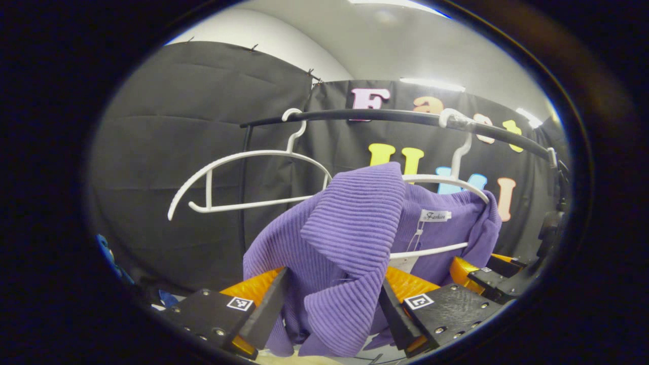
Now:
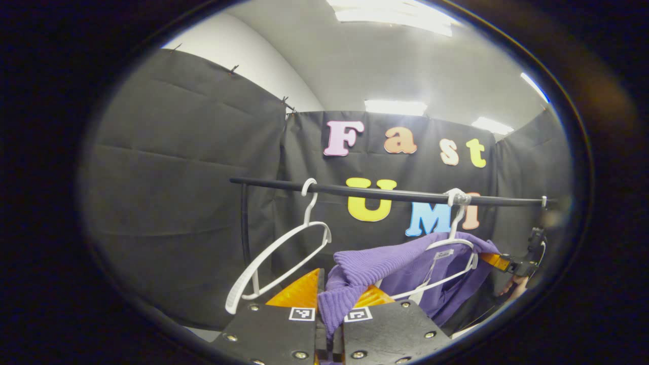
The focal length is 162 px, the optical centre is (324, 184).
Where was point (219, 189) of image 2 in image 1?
[239, 148]
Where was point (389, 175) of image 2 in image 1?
[415, 144]
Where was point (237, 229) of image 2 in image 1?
[252, 187]
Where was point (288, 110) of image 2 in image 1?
[314, 81]
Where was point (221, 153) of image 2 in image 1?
[243, 116]
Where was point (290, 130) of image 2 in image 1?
[315, 98]
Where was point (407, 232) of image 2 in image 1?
hidden
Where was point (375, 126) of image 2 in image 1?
[403, 94]
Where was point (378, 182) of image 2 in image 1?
[403, 150]
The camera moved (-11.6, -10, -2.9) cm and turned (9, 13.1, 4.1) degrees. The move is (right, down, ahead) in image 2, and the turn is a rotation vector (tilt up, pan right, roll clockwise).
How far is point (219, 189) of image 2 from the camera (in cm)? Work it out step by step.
In image 1: (239, 148)
Lens distortion: too large to triangulate
Depth ≈ 73.4 cm
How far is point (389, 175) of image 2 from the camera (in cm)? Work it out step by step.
In image 1: (415, 144)
Lens distortion: too large to triangulate
Depth ≈ 104.3 cm
